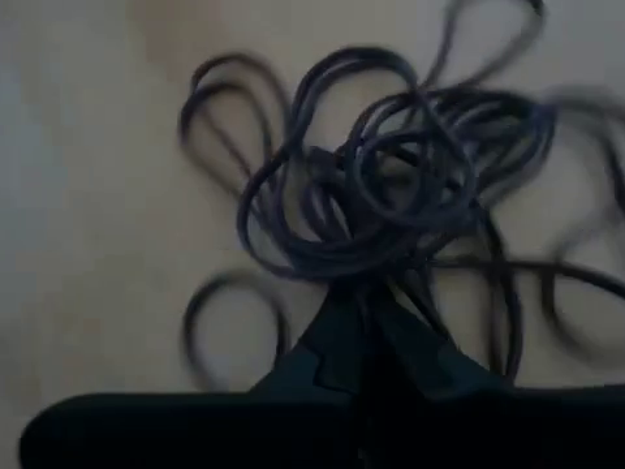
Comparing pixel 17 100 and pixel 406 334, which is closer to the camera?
pixel 406 334

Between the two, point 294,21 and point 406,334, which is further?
point 294,21

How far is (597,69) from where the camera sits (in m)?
0.100

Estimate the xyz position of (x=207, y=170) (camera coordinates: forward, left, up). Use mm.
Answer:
(102, 25, 15)

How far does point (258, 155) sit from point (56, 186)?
5.0 centimetres

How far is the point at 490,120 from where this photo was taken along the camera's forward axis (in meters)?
0.101

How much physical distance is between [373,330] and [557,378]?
41mm

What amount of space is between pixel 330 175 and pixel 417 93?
1.17 inches

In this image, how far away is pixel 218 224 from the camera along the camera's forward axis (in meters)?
0.099

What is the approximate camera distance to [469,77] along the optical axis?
0.338 feet

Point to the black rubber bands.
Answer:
(418, 196)

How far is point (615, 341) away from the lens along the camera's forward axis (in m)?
0.087

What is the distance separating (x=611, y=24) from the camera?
0.337 feet

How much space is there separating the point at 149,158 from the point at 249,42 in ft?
0.131

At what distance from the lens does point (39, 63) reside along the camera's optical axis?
0.376 ft

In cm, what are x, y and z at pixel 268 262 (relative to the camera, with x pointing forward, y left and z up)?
(9.7, 1.0, -0.6)

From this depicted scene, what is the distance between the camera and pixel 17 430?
89mm
